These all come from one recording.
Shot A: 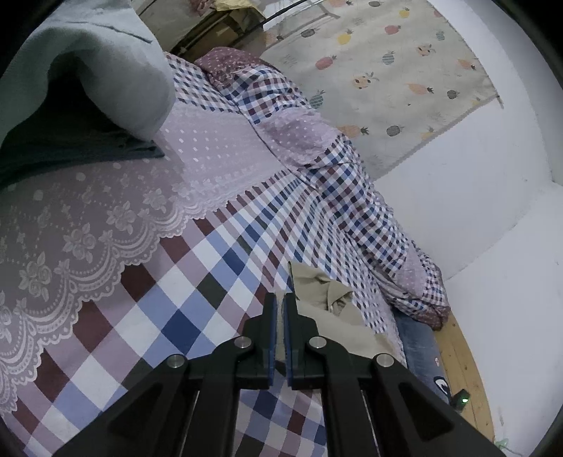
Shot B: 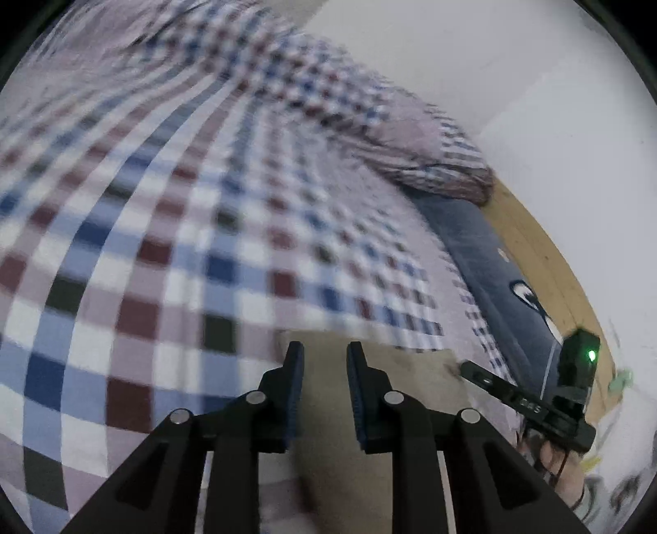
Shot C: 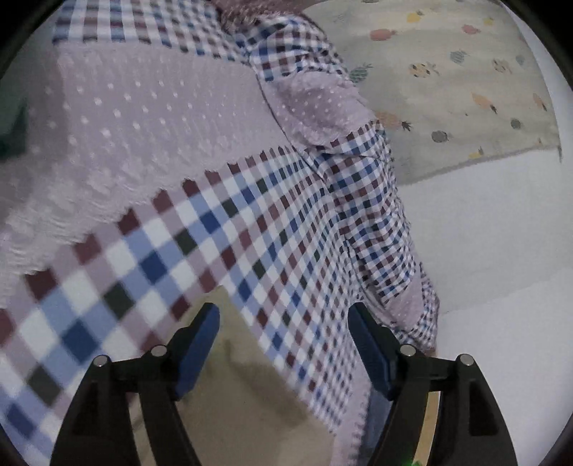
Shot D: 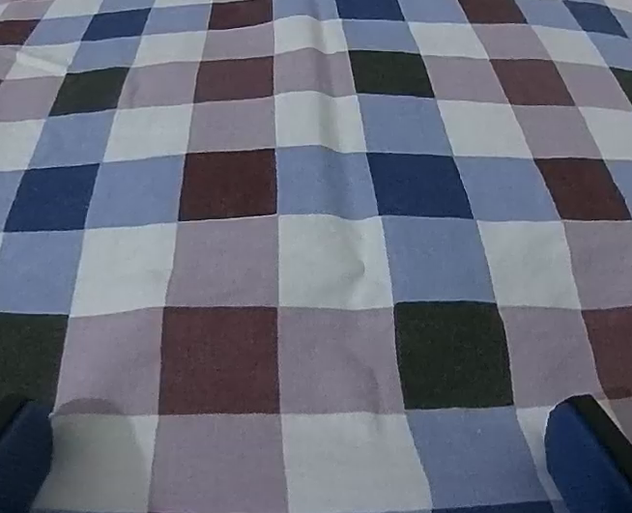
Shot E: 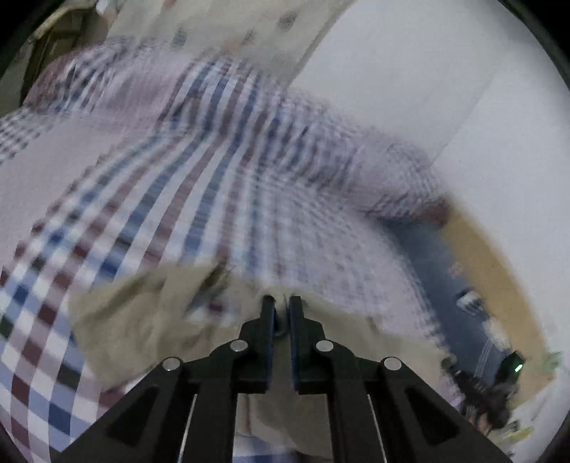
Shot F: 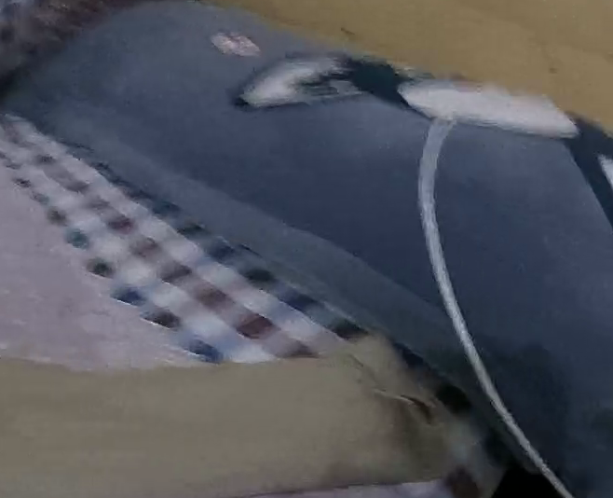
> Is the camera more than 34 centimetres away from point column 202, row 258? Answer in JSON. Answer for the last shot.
{"result": true}
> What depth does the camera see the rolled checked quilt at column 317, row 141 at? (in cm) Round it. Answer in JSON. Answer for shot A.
{"result_cm": 73}
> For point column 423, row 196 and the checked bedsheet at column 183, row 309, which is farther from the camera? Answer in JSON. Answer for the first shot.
{"result": "point column 423, row 196"}
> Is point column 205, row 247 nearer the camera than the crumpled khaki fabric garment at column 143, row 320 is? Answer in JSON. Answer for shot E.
{"result": false}
